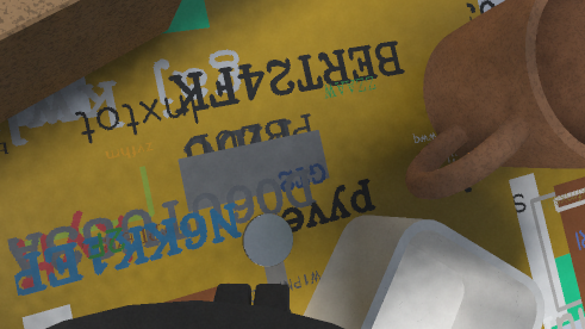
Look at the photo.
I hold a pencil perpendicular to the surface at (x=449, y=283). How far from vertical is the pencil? around 0 deg
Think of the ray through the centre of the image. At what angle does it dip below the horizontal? around 70 deg
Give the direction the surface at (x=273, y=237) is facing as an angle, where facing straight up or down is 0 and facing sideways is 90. around 0 deg
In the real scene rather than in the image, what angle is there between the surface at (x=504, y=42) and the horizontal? around 88 deg
